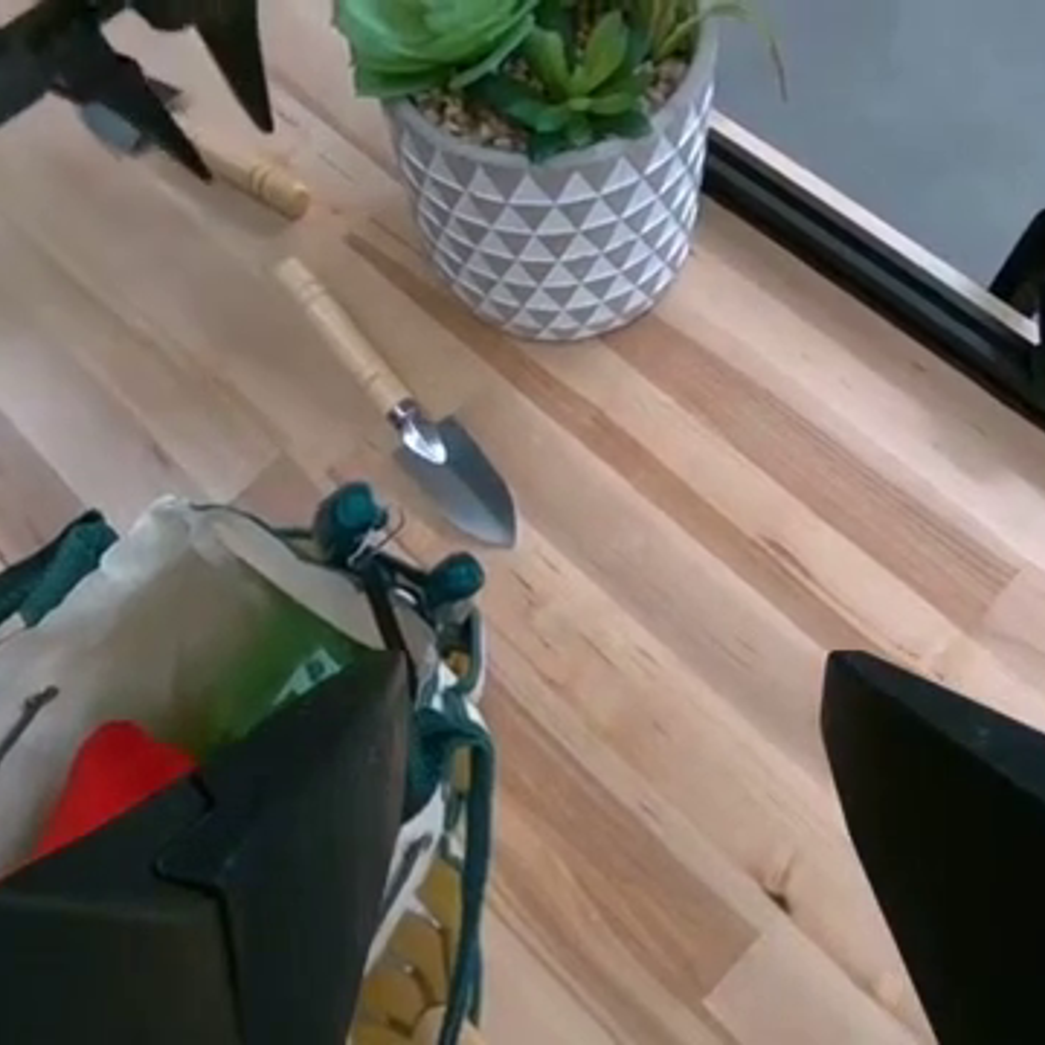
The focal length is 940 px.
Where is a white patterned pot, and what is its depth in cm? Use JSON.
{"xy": [561, 233], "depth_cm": 35.9}
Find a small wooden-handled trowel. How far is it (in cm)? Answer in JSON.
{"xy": [445, 462], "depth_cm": 42.5}
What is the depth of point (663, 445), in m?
0.421
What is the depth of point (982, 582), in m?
0.387
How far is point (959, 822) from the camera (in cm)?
7.8
